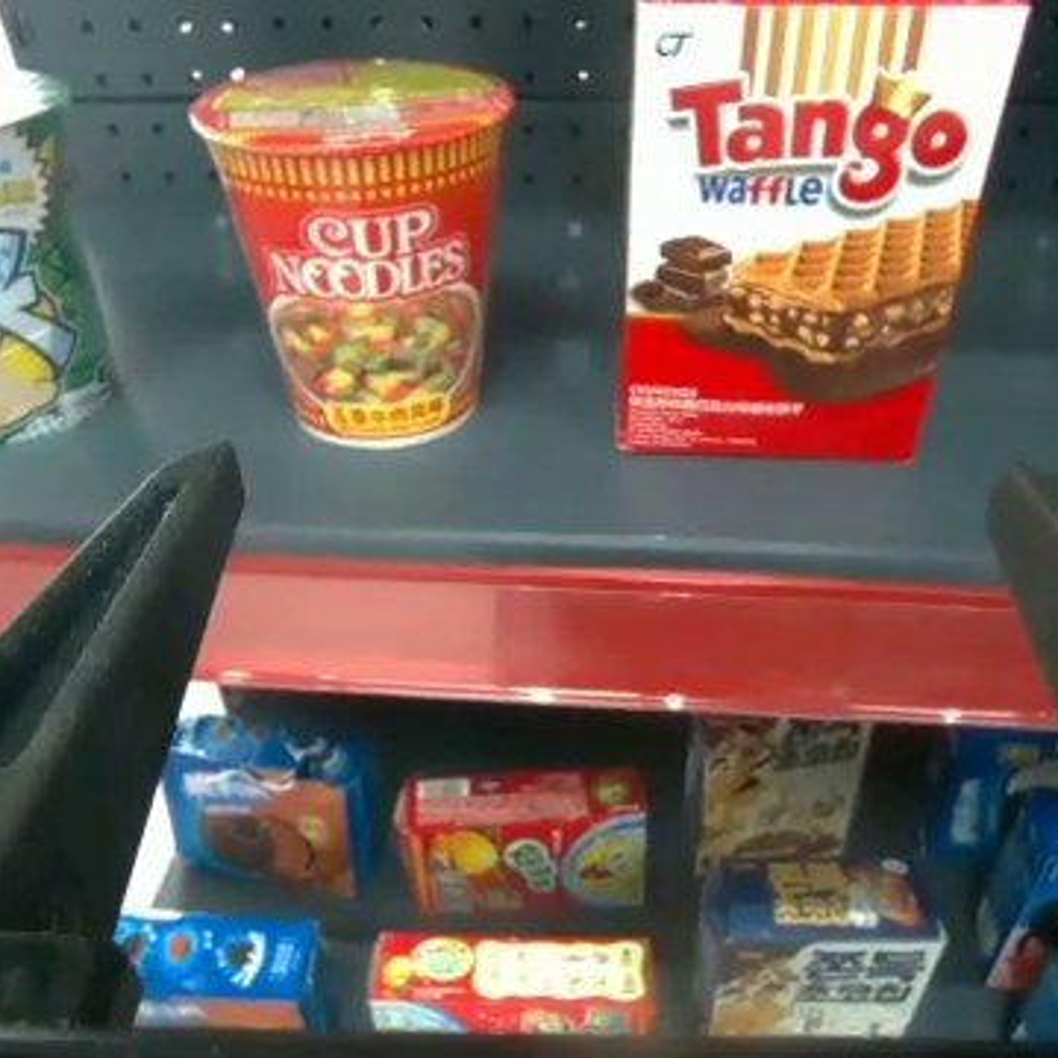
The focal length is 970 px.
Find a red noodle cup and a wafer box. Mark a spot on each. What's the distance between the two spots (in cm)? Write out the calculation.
Red noodle cup: pixel (351, 251), depth: about 27.4 cm
Wafer box: pixel (818, 227), depth: about 26.9 cm
Difference across the image: about 13.2 cm
Depth difference = 27.4 - 26.9 = 0.5 cm
Straight-line distance = sqrt(difference across the image^2 + depth difference^2) = sqrt(13.2^2 + 0.5^2) = 13.2 cm
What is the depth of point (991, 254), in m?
0.45
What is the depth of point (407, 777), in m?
0.63
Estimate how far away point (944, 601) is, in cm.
26.7
